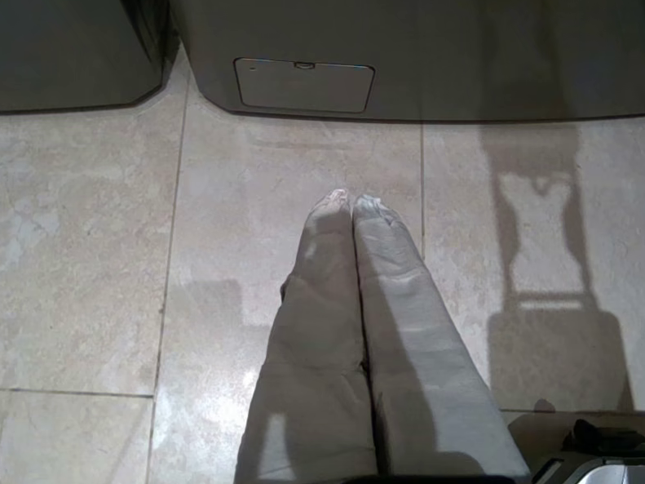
Please tell me the depth of the surface at column 99, row 283 as seen from the camera. Give it in m. Number only.
0.685

Please give distance of the surface at column 470, row 55 from the surface at column 300, row 50. Give it in m. Number only.
0.185

Camera-to-surface at column 470, row 55 range? Give it in m. Number only.
0.588

From the camera's point of view, is the surface at column 300, row 50 or the surface at column 523, row 197 farther away?
surface at column 523, row 197

